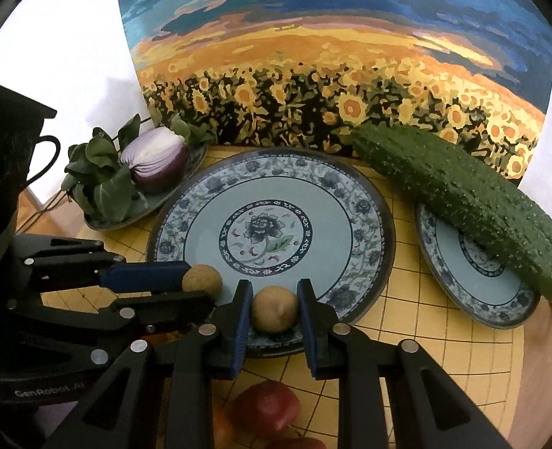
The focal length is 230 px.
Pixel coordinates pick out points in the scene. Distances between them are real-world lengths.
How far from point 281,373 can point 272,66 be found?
0.792 feet

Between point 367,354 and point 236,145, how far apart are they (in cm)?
25.8

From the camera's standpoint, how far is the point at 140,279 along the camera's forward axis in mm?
112

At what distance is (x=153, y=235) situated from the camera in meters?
0.156

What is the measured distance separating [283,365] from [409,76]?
0.232m

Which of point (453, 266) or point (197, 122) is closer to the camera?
point (453, 266)

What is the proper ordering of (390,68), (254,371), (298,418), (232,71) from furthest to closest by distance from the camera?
(232,71) → (390,68) → (254,371) → (298,418)

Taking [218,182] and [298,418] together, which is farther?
[218,182]

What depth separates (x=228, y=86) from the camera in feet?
0.678

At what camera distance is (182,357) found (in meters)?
0.060

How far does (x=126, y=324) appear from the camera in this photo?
2.83 inches

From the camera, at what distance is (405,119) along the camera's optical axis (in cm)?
16.8

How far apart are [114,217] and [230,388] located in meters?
0.169

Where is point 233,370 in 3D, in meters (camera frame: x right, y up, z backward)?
(-0.014, -0.050, -0.065)

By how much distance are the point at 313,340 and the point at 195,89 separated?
26.8 cm

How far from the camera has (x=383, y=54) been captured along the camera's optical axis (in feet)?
0.436

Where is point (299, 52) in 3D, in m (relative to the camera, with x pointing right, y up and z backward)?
(0.021, 0.152, -0.159)

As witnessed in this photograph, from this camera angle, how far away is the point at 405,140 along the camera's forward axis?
0.139 m

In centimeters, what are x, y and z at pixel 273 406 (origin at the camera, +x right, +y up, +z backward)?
(-0.1, -7.7, -7.4)

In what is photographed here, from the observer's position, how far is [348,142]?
21.1cm

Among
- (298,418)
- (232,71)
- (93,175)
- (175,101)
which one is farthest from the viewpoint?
(175,101)

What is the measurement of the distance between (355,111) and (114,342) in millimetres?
237

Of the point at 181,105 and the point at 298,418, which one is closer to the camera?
the point at 298,418
